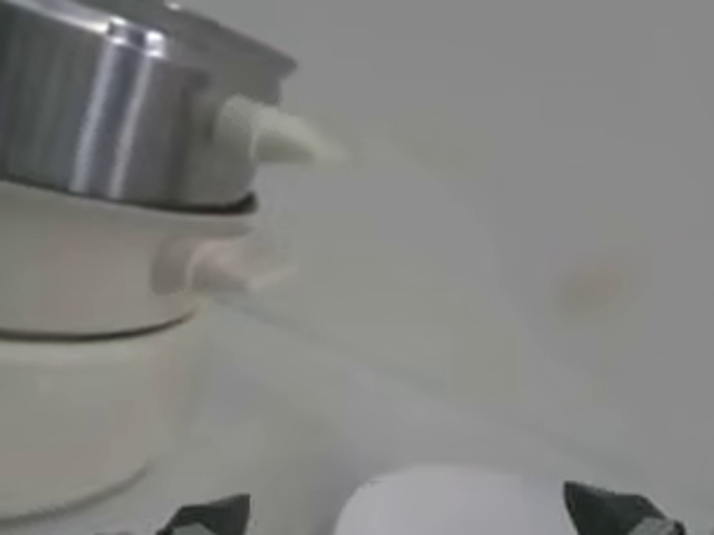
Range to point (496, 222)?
Maybe 687 mm.
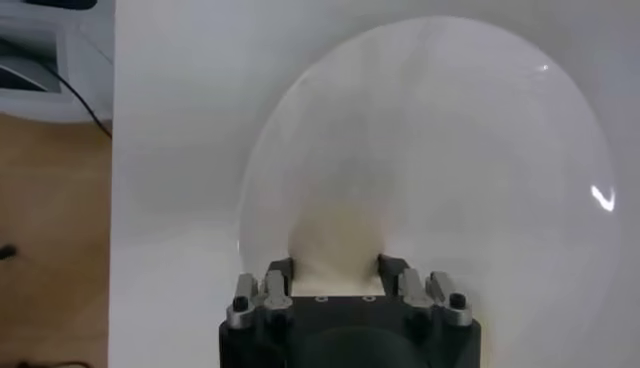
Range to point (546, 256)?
Maybe 296 mm.
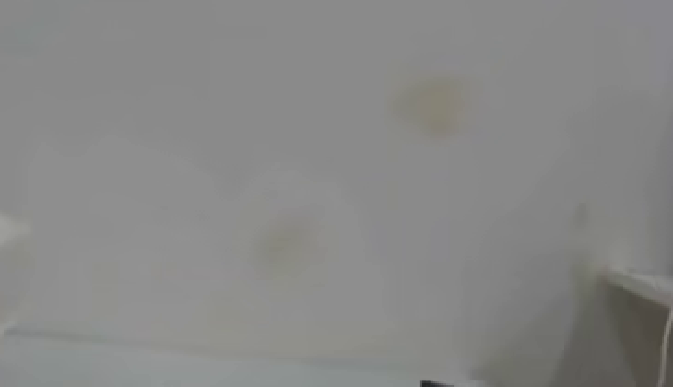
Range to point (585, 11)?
Maybe 755 mm.
